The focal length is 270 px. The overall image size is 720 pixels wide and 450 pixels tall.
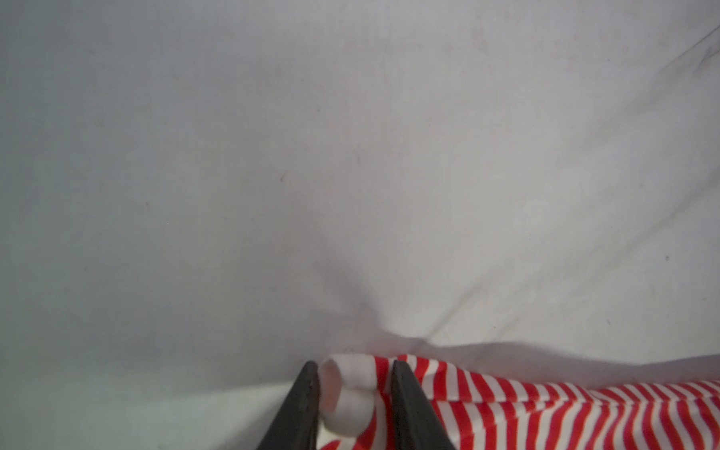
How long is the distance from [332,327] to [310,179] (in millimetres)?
52

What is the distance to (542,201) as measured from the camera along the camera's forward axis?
0.111 meters

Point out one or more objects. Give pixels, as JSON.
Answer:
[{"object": "bunched pale trim strap", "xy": [345, 399]}]

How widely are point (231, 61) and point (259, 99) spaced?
1.4cm

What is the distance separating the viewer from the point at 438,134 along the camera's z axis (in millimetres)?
101

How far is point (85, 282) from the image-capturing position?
86 mm

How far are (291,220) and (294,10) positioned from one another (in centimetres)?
6.6

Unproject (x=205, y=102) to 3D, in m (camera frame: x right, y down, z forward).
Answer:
(-0.050, -0.037, 0.088)

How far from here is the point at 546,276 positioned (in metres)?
0.114

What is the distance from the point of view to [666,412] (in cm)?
12.1

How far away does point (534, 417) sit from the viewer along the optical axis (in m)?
0.108

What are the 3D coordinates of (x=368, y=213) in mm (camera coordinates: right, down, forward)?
(3, -4, 100)

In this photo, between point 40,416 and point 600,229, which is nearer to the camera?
point 40,416

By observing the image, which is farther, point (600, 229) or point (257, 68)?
point (600, 229)

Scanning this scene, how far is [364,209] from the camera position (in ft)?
0.325

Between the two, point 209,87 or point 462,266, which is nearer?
point 209,87

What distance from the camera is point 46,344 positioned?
0.280ft

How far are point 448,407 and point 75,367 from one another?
127 millimetres
